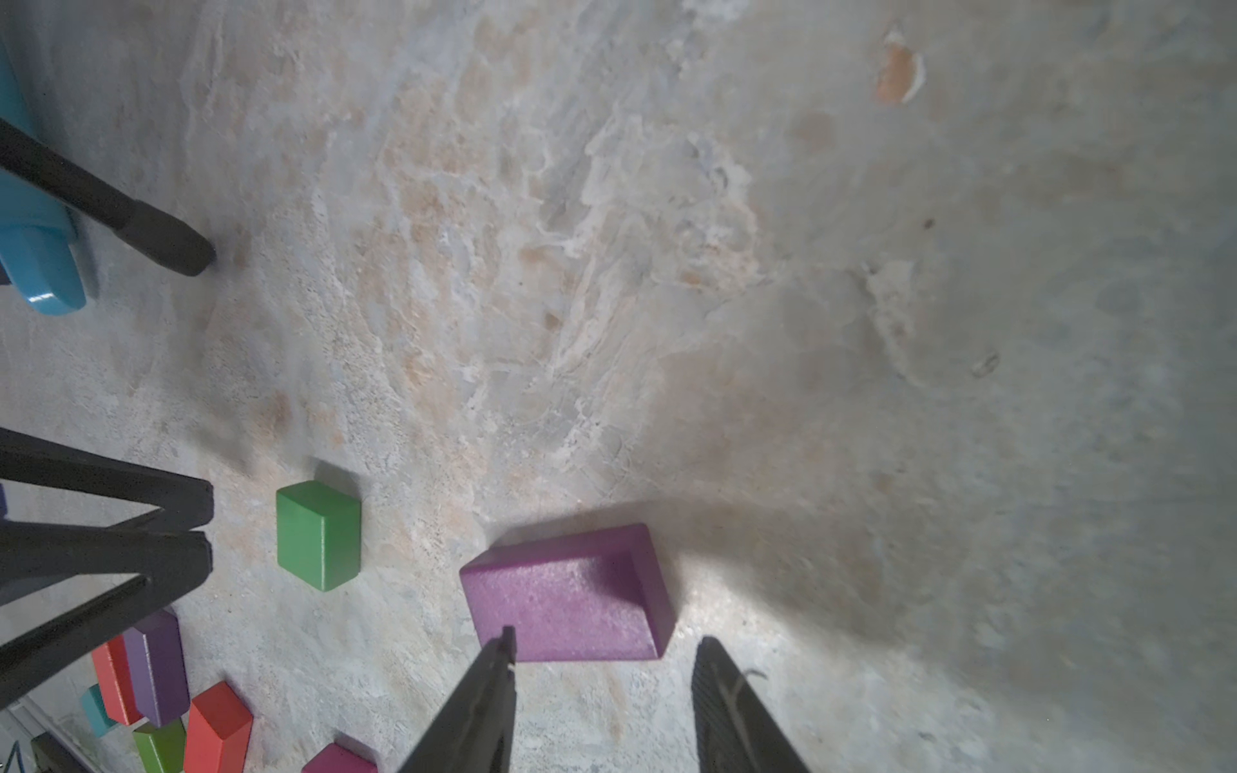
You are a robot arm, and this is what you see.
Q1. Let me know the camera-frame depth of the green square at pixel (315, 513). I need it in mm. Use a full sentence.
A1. The green square at pixel (315, 513) is at a depth of 162 mm.

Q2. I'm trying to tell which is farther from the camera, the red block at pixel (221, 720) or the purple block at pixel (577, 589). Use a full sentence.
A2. Of the red block at pixel (221, 720) and the purple block at pixel (577, 589), the more distant from the viewpoint is the red block.

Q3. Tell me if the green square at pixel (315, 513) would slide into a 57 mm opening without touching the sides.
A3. Yes

